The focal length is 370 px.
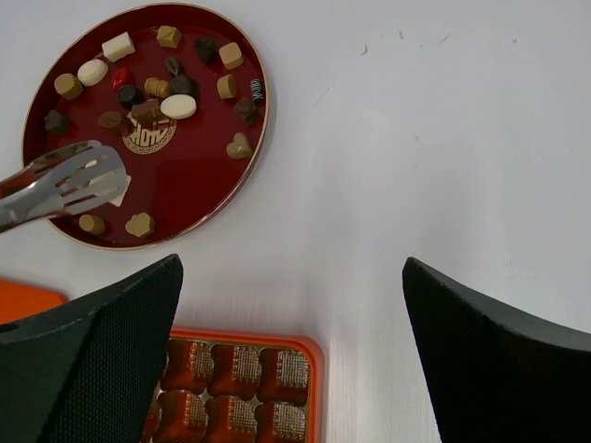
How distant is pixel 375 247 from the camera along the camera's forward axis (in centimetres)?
35.0

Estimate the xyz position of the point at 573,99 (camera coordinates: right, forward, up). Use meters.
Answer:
(0.268, 0.347, 0.118)

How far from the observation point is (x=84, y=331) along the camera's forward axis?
8.2 centimetres

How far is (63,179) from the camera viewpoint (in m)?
0.257

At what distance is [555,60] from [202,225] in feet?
1.296

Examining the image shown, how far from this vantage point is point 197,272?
1.242 feet

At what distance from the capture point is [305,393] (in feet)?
1.053

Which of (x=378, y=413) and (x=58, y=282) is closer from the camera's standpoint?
(x=378, y=413)

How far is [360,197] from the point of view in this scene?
1.196 ft

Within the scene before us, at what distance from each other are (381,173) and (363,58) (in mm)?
136

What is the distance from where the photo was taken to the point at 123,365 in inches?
3.97

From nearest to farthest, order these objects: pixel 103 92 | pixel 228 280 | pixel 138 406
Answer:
1. pixel 138 406
2. pixel 228 280
3. pixel 103 92

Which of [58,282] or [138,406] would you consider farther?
[58,282]

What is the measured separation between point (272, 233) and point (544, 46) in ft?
1.097

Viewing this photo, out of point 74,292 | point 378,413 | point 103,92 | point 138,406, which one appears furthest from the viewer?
point 103,92

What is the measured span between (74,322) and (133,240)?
33.9cm

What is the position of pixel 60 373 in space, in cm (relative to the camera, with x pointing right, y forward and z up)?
(-4.8, 7.4, -3.1)

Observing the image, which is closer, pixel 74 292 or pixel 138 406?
pixel 138 406

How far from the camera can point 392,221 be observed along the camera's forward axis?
353 millimetres

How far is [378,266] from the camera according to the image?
0.346 metres

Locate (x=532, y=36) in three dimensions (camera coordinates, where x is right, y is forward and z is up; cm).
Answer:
(24.3, 36.9, 18.9)

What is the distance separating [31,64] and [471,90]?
0.558 meters

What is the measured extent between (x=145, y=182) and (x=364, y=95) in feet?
0.854
